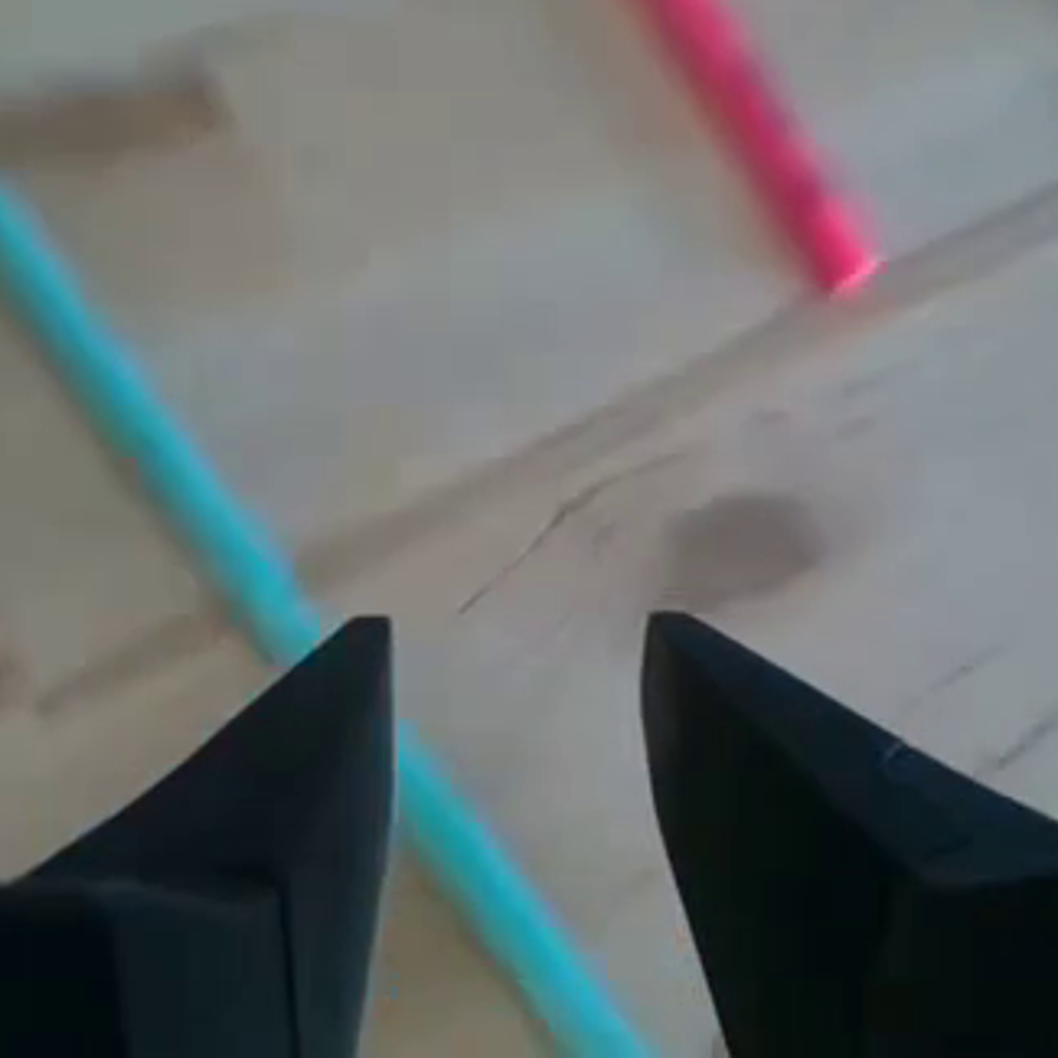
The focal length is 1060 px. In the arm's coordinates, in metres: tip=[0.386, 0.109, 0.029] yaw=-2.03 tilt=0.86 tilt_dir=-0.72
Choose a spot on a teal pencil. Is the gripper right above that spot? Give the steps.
Teal pencil: pixel (210, 524)
Where the gripper would land: (413, 731)
Error right in the image: about -0.029 m
Error up in the image: about 0.025 m
Image right, in the arm's axes = (cos(yaw), sin(yaw)) = (cos(-2.03), sin(-2.03)) = (-0.443, -0.896)
Image up, in the arm's axes = (-sin(yaw), cos(yaw)) = (0.896, -0.443)
Move = error right * image right + error up * image up = -0.029 * (-0.443, -0.896) + 0.025 * (0.896, -0.443) = (0.035, 0.015) m
Goal = tip + move = (0.386, 0.109) + (0.035, 0.015) = (0.421, 0.124) m
Distance to move = sqrt(0.035^2 + 0.015^2) = 0.038 m
Lined up (within 0.02 m)? 0.038 >= 0.02, so no
